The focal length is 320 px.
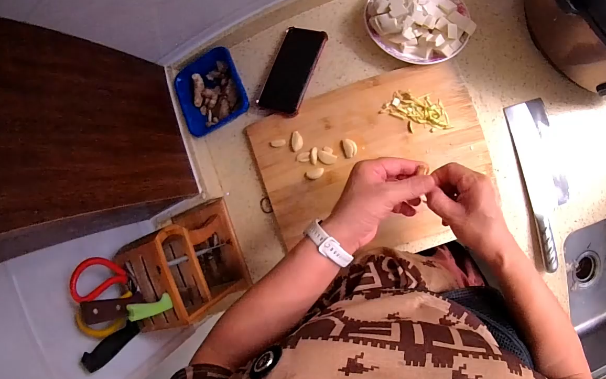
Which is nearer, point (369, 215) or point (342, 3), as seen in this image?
point (369, 215)

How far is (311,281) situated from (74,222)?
1.062ft

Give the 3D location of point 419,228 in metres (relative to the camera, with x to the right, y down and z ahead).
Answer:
(0.197, 0.064, 0.522)

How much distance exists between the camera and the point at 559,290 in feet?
1.46

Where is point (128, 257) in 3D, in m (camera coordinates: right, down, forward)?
(-0.261, 0.090, 0.423)

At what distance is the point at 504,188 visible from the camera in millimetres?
478

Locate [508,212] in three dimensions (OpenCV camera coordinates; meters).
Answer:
(0.355, 0.029, 0.479)

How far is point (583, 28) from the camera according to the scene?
0.32m

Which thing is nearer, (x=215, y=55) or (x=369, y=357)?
(x=369, y=357)

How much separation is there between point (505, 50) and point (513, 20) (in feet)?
0.25

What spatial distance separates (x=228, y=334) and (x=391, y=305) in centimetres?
18.0

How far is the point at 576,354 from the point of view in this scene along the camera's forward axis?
0.748 feet

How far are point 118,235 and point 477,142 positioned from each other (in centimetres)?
64.4

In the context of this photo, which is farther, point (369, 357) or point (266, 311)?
point (266, 311)

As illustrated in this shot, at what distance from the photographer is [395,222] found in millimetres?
526

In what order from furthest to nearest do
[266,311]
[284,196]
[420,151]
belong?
[284,196], [420,151], [266,311]

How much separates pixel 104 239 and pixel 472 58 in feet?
2.33

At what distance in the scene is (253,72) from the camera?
22.88 inches

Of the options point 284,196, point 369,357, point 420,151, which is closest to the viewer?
point 369,357

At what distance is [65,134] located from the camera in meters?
0.33

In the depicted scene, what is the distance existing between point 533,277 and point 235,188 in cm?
50.6

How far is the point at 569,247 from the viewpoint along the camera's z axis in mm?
663

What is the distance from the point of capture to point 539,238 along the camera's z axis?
0.45m
